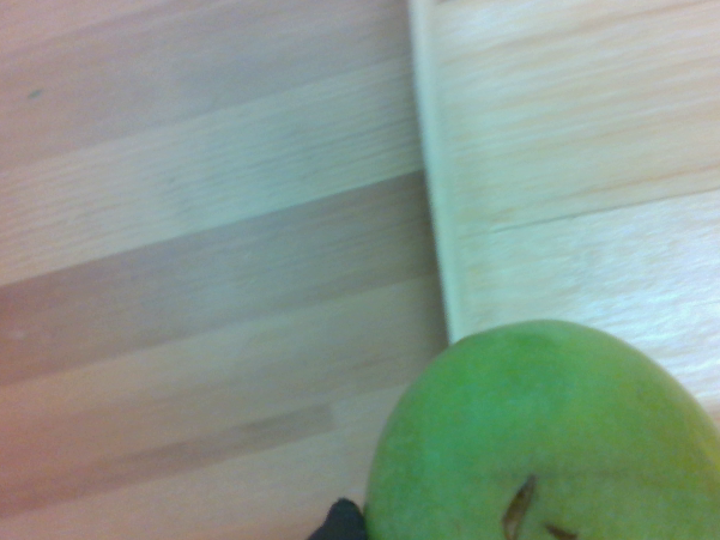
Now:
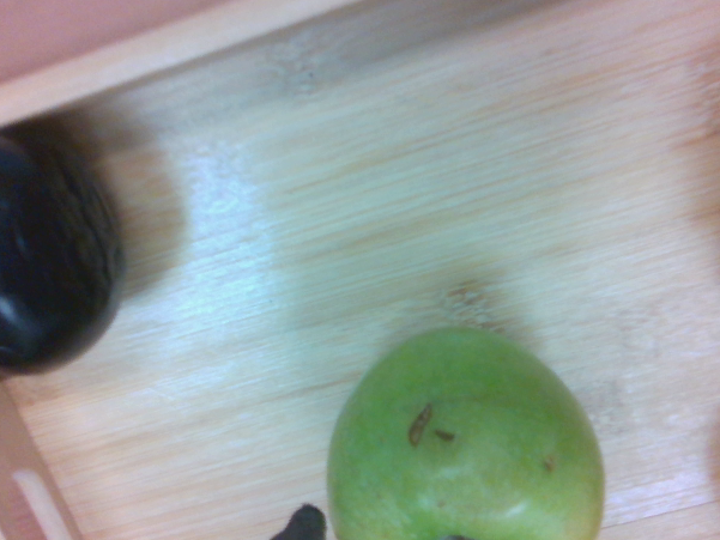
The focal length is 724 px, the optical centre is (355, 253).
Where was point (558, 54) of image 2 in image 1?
out of view
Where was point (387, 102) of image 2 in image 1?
out of view
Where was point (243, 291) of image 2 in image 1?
out of view
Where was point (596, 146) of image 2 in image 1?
out of view
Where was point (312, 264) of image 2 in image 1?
out of view
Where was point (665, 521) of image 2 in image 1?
out of view
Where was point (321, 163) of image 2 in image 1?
out of view
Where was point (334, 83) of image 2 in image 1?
out of view
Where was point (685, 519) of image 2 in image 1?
out of view
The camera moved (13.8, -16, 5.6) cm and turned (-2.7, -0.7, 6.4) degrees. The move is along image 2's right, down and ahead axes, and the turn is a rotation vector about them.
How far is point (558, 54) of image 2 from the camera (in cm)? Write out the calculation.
Match in image 1: out of view, so can't triangulate
Depth ≈ 16.6 cm
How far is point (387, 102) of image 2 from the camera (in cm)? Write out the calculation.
Match in image 1: out of view, so can't triangulate
Depth ≈ 16.6 cm
